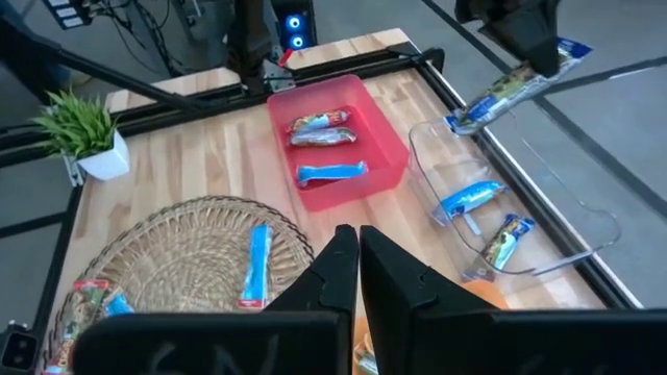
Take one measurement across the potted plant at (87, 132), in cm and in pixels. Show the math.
Physical size ≈ 10.3 cm
Endpoints: (74, 158), (102, 105)
Size in the image = sqrt((102 - 74)^2 + (158 - 105)^2) = 60 px
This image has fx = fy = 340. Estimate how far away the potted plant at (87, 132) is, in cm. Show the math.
Distance = focal length * physical size / size in the image = 340 * 10.3 / 60 = 58.4 cm
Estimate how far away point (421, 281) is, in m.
0.07
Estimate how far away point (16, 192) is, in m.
1.76
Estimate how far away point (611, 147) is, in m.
1.69
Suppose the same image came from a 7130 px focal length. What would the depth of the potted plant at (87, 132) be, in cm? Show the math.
Distance = focal length * physical size / size in the image = 7130 * 10.3 / 60 = 1224.0 cm
